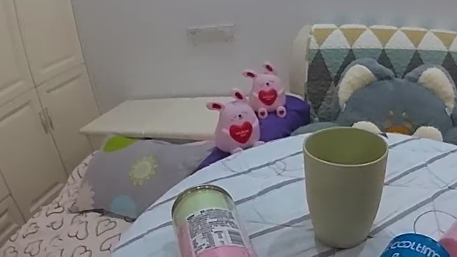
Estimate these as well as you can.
- Which way along the image's horizontal axis does the pale green cup need to go to meet the grey plush cushion at (123, 182)? Reply with left or right.
= left
- Does the width of the pale green cup fall short of 10 cm?
= yep
- What depth direction, closer to the camera or farther from it, takes the pale green cup to the grey plush cushion at (123, 182)?
= farther
